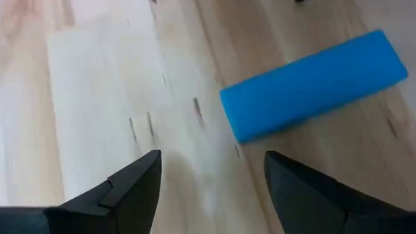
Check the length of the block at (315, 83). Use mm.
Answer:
roughly 79mm
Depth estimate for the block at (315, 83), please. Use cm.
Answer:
roughly 10.7cm
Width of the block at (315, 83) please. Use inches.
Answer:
roughly 1.1in
